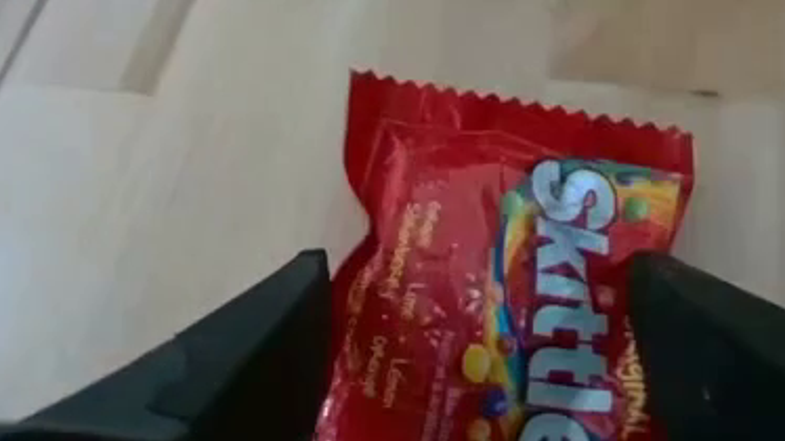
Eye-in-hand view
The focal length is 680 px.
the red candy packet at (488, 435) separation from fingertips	23 millimetres
